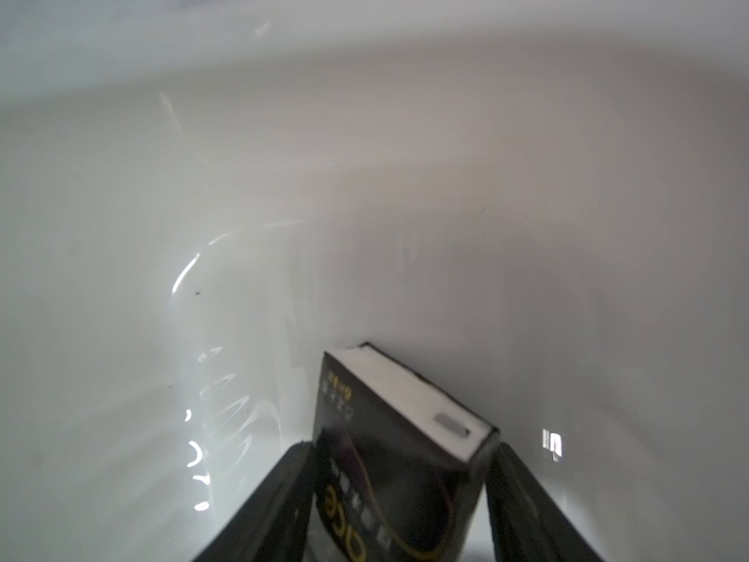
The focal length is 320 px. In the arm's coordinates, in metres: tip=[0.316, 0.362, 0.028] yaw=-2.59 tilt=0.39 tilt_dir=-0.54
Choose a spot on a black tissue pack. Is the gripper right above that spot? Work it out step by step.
Black tissue pack: pixel (378, 409)
Going straight down, the gripper lands at: (404, 461)
Error right in the picture ≈ -0.004 m
Error up in the picture ≈ 0.022 m
Picture right, in the arm's axes = (cos(yaw), sin(yaw)) = (cos(-2.59), sin(-2.59)) = (-0.852, -0.524)
Picture up, in the arm's axes = (-sin(yaw), cos(yaw)) = (0.524, -0.852)
Move = error right · picture right + error up · picture up = -0.004 · (-0.852, -0.524) + 0.022 · (0.524, -0.852) = (0.015, -0.017) m
New position = tip + move = (0.316, 0.362) + (0.015, -0.017) = (0.331, 0.345) m
Length of the move = √(0.015² + (-0.017)²) = 0.023 m
Lined up (within 0.02 m)? 0.023 ≥ 0.02, so no
